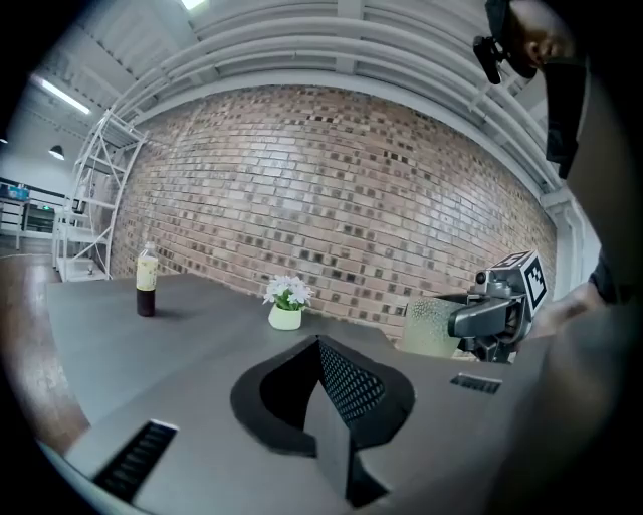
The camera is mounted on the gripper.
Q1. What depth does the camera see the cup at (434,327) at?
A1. ~5 in

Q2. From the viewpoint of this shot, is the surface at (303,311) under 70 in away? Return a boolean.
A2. true

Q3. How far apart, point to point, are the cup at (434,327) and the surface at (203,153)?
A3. ~58 in

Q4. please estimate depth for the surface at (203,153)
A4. ~32 in

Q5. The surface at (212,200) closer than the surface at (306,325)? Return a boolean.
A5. false

